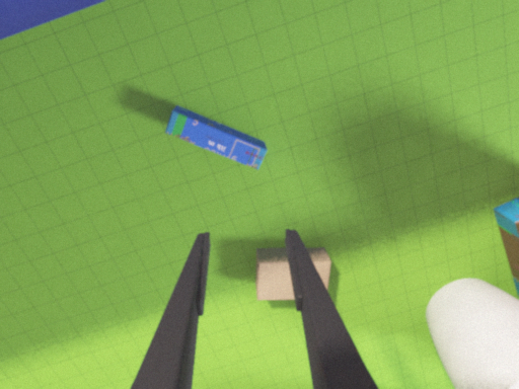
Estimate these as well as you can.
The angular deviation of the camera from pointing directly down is 22°.
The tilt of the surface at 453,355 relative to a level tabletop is 85°.
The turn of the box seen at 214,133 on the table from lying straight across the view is 24°.
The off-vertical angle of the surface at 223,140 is 89°.
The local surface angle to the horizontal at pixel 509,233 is 90°.
